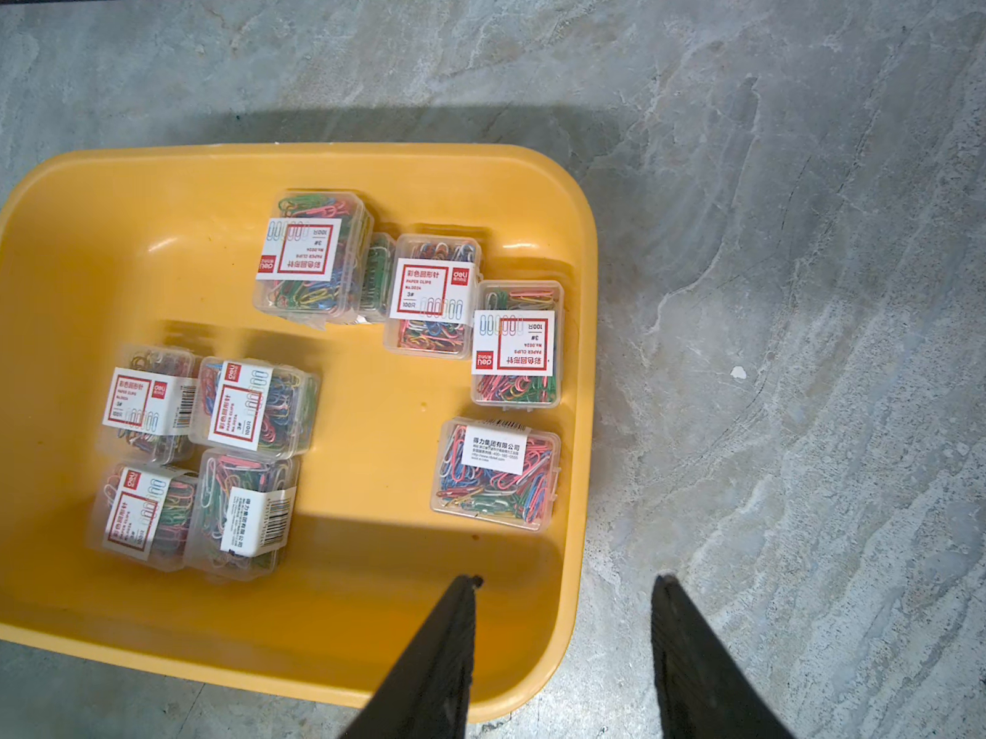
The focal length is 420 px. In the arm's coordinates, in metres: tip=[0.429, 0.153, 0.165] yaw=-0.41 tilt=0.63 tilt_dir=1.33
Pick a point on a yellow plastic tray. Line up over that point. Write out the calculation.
Yellow plastic tray: pixel (129, 234)
Where the gripper would land: (582, 524)
Error right in the image ≈ -0.332 m
Error up in the image ≈ 0.169 m
Image right, in the arm's axes = (cos(yaw), sin(yaw)) = (cos(-0.41), sin(-0.41)) = (0.917, -0.399)
Image up, in the arm's axes = (-sin(yaw), cos(yaw)) = (0.399, 0.917)
Move = error right × image right + error up × image up = -0.332 × (0.917, -0.399) + 0.169 × (0.399, 0.917) = (-0.237, 0.287) m
Goal = tip + move = (0.429, 0.153) + (-0.237, 0.287) = (0.192, 0.440) m
Distance to move = √((-0.237)² + 0.287²) = 0.372 m
Lined up to begin with (within 0.02 m)? 0.372 ≥ 0.02, so no
